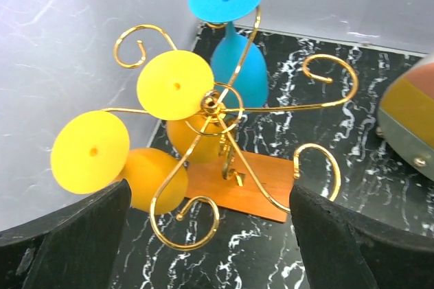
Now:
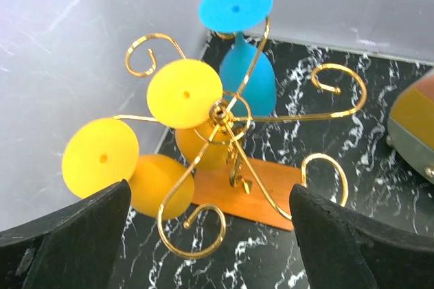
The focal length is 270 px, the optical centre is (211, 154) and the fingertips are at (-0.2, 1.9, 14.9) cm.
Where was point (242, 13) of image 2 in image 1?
[232, 2]
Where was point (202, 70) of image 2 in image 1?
[193, 61]
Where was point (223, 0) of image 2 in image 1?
out of view
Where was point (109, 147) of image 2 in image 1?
[99, 140]
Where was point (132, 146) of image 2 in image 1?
[122, 139]
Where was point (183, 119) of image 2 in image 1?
[174, 110]
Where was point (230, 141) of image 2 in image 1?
[222, 132]
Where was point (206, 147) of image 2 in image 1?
[198, 138]
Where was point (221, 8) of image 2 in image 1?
out of view
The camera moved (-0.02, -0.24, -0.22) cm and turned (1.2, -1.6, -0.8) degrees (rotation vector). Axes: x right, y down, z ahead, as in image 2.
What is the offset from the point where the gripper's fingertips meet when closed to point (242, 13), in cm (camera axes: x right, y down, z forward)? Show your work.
In image 1: (232, 2)
Lens distortion: small
Corrected for the turn = (232, 2) rotated by (-1.2, 1.6, 0.8) degrees = (241, 9)
Shift in y = 9 − 13 = -4 px, too small to triangulate
Depth by eye ≈ 26.5 cm
Right of the camera ≈ 3.0 cm
Down from the camera ≈ -14.0 cm
From the fingertips = (right, down, depth) − fingertips = (3.0, -14.0, 26.5) − (-0.2, 1.9, 14.9) = (3.2, -15.9, 11.6) cm
Would the fingertips close on that exact spot? no
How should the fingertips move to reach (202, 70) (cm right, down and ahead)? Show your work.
In image 1: (193, 61)
Lens distortion: small
Corrected for the turn = (193, 61) rotated by (-1.2, 1.6, 0.8) degrees = (202, 67)
Shift in y = 67 − 70 = -3 px, too small to triangulate
Depth by eye ≈ 26.5 cm
Right of the camera = (x − centre x) × depth / focal length = (202 − 211) × 26.5 / 270 = -0.9 cm
Down from the camera = (y − centre y) × depth / focal length = (70 − 154) × 26.5 / 270 = -8.2 cm
From the fingertips = (right, down, depth) − fingertips = (-0.9, -8.2, 26.5) − (-0.2, 1.9, 14.9) = (-0.7, -10.1, 11.6) cm
Would the fingertips close on that exact spot? no
